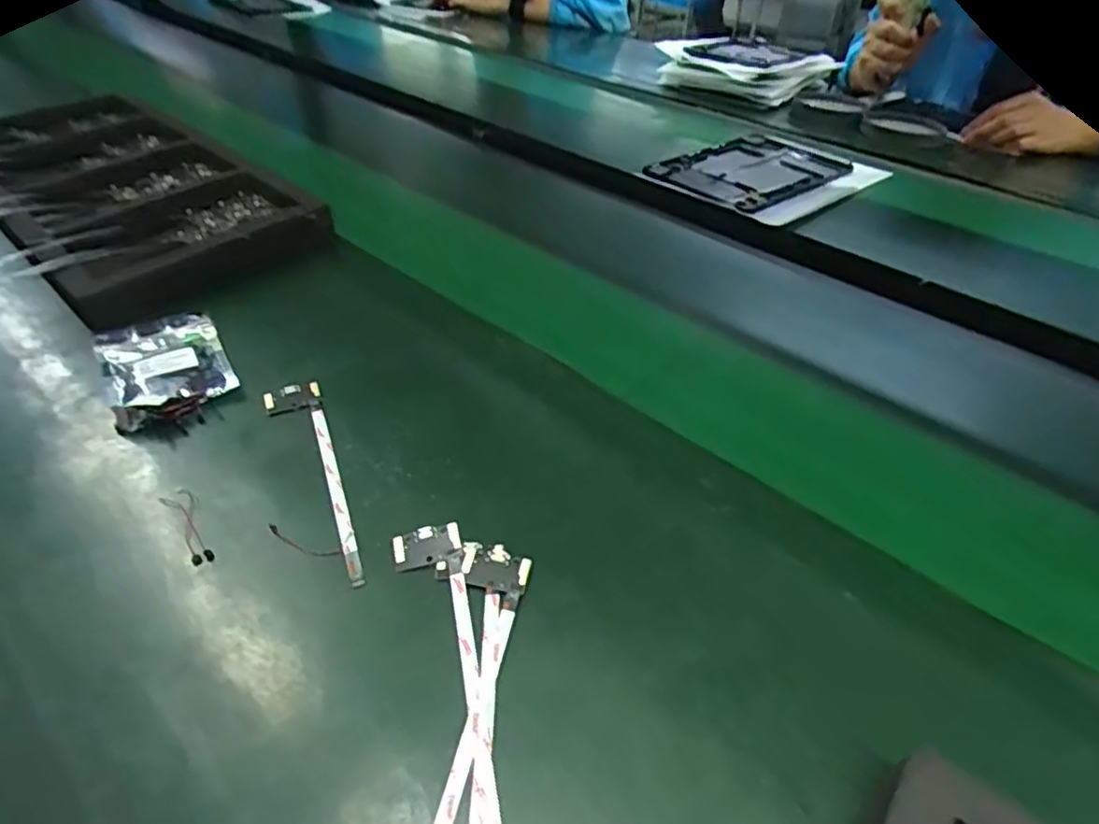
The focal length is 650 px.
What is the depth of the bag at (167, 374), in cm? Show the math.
Edge pixels: (107, 388), (227, 355)
Real span: about 8.7 cm
Apparent span = sqrt((227 - 107)^2 + (388 - 355)^2) = 124 px
Depth = focal length * real span / apparent span = 650 * 8.7 / 124 = 45.6 cm
